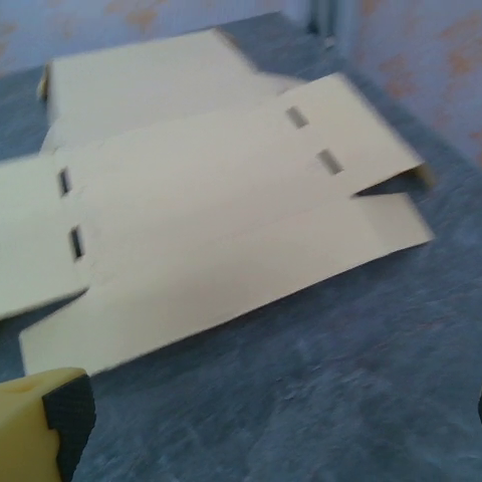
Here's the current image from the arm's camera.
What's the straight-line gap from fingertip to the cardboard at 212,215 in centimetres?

around 12.9 centimeters

